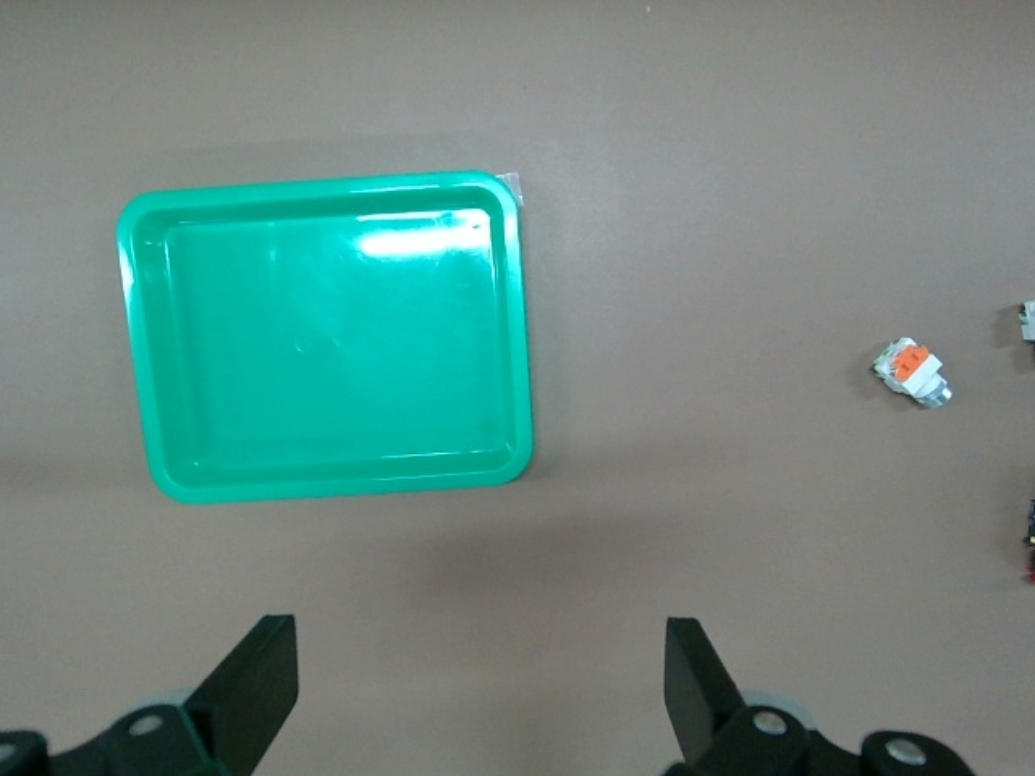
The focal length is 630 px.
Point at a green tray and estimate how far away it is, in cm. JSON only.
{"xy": [322, 332], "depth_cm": 54.9}
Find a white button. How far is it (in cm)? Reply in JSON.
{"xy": [912, 371], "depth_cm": 53.0}
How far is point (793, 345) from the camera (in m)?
0.556
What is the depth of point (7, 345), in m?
0.550
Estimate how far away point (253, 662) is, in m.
0.126
